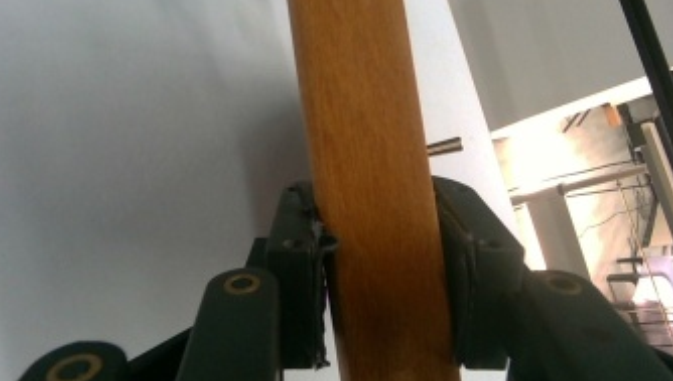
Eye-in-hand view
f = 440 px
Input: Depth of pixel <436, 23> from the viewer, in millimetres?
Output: About 421 mm
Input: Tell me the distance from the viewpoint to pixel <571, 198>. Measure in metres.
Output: About 1.66 m
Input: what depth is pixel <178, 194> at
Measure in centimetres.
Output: About 17 cm
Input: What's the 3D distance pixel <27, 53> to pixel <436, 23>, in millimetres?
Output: About 360 mm
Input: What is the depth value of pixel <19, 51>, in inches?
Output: About 6 in
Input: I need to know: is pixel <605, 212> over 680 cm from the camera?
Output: No
